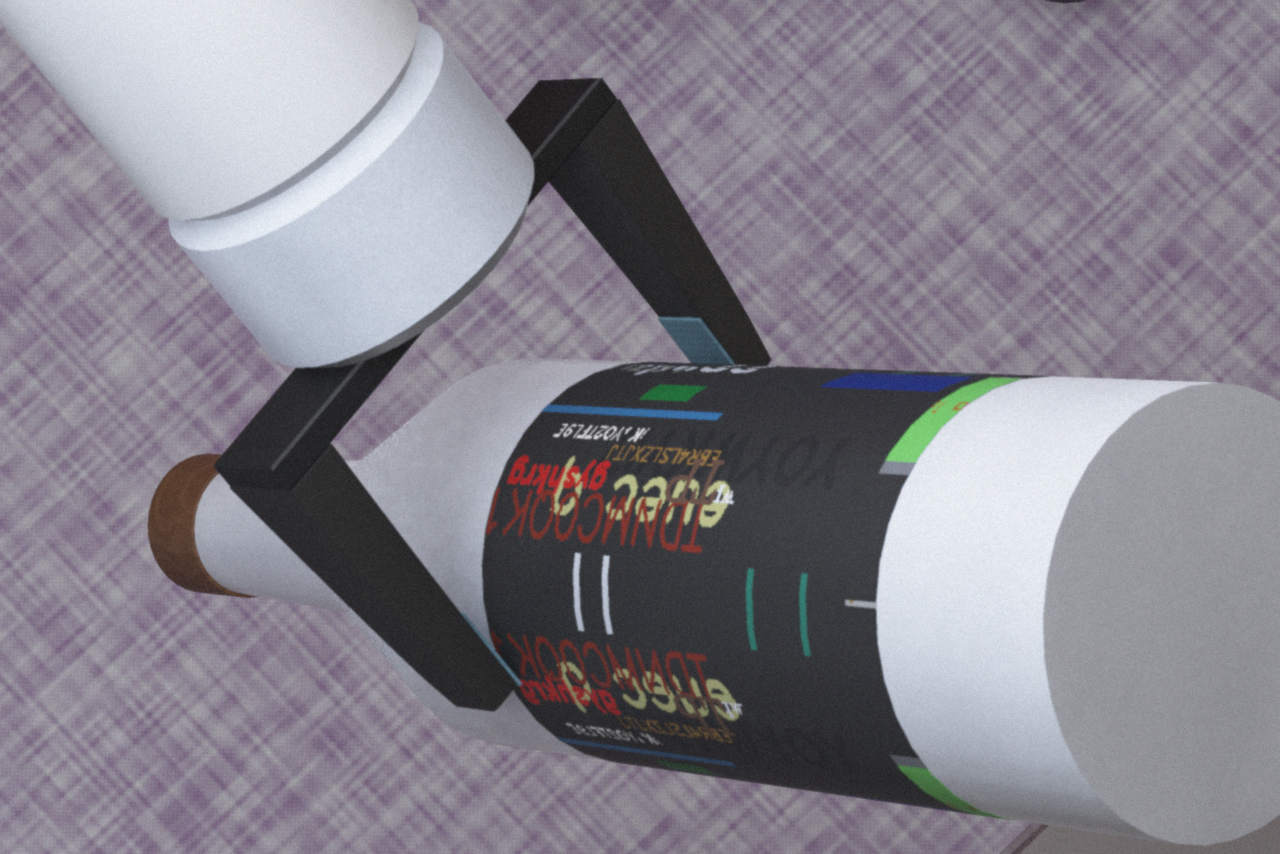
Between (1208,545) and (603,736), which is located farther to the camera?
(603,736)

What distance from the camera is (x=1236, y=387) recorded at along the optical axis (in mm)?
765

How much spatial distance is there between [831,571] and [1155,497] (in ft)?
0.19

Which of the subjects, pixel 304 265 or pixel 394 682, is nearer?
pixel 304 265

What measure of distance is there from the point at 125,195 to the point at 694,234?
14.09 inches

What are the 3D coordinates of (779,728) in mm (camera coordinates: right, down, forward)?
(24, 52, 803)

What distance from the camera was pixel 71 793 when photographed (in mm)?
1170

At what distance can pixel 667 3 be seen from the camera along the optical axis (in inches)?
47.63

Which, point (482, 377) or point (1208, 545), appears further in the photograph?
point (482, 377)

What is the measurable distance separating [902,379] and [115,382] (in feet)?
1.39

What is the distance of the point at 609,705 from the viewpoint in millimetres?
840

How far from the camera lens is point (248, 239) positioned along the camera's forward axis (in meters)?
0.81

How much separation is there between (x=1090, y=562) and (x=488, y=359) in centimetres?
46.1

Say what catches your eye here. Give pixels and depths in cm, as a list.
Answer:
- bottle [840,579]: 77.8 cm

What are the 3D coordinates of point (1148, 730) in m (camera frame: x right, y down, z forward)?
(0.082, 0.049, 0.755)

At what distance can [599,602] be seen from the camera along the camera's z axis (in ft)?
2.72

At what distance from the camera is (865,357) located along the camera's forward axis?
3.898 ft

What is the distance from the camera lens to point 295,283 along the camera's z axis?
813mm
